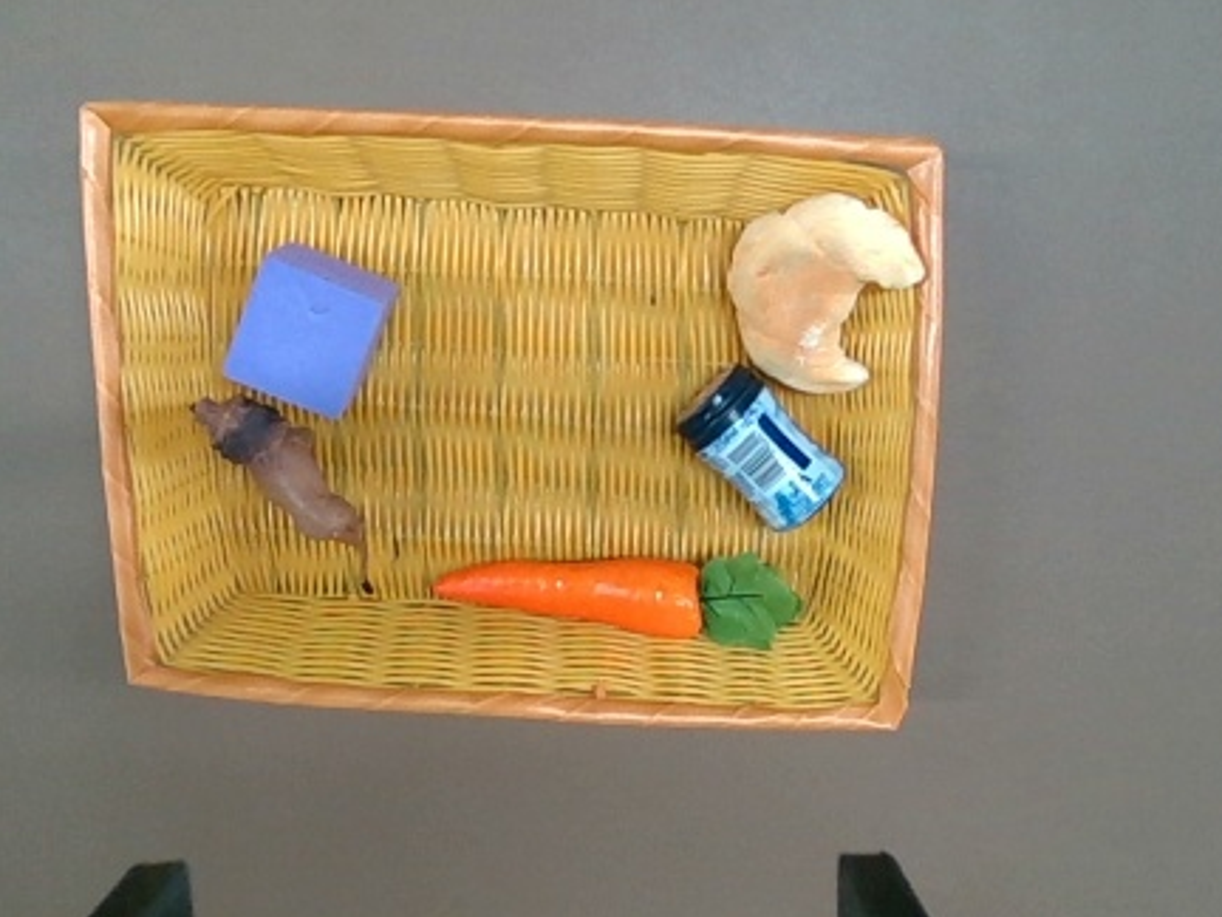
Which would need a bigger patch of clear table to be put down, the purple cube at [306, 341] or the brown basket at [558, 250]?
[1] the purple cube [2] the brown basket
2

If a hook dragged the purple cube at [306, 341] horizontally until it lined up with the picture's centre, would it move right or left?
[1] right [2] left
1

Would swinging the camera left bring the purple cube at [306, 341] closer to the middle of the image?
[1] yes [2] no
1

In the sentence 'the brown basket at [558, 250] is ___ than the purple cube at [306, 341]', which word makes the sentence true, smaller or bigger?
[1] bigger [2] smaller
1

